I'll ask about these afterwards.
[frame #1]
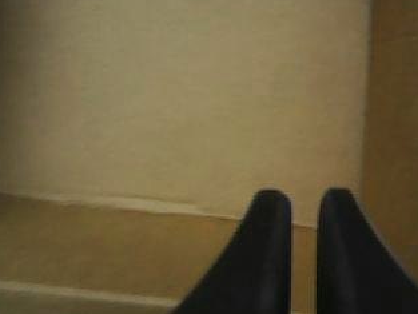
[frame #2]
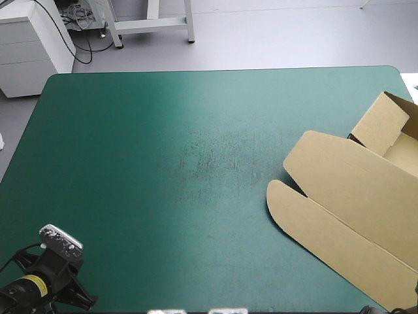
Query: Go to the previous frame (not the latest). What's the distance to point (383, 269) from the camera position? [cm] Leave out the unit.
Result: 9.0
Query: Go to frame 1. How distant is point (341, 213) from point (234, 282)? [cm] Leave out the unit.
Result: 2.6
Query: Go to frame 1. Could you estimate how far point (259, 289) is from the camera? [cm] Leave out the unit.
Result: 8.8
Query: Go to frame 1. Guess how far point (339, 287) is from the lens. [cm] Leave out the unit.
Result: 8.8
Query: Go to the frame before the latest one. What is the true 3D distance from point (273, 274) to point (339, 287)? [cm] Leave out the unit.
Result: 0.9
